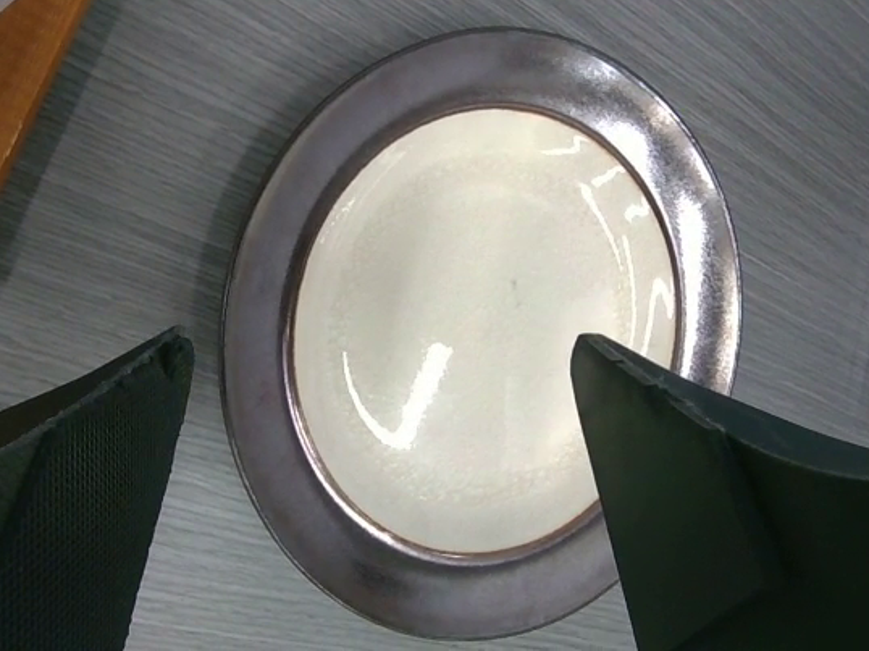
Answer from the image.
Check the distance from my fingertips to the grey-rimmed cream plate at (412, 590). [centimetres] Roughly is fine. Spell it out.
twelve centimetres
